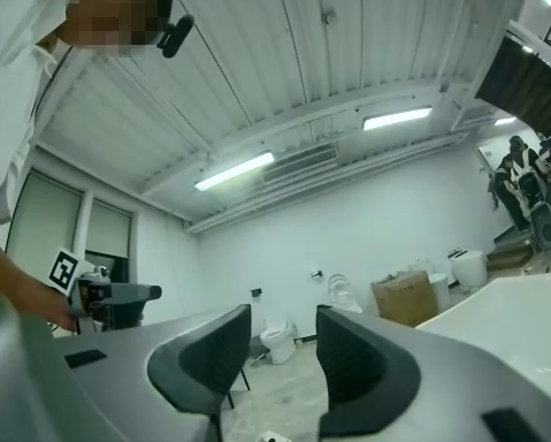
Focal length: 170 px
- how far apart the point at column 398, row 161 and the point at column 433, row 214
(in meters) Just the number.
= 1.2
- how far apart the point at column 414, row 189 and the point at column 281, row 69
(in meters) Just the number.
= 3.0
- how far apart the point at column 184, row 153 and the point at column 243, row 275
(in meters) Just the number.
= 2.3
